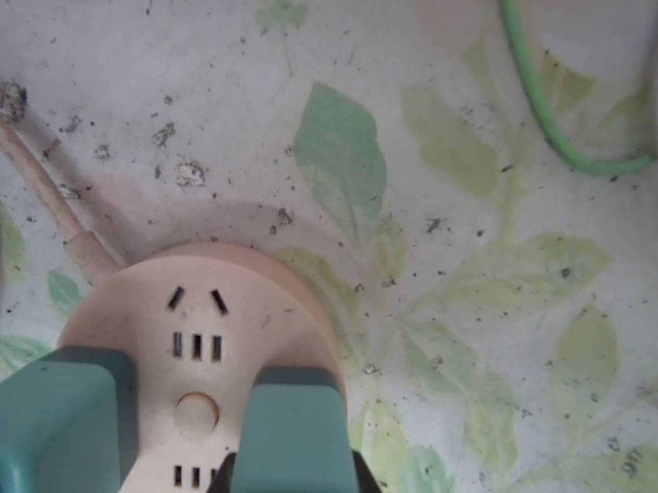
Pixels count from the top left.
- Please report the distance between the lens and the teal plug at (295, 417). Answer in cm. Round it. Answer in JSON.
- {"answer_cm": 8}
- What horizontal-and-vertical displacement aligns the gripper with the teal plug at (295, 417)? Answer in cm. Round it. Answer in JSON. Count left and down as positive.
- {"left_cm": 0, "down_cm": -2}
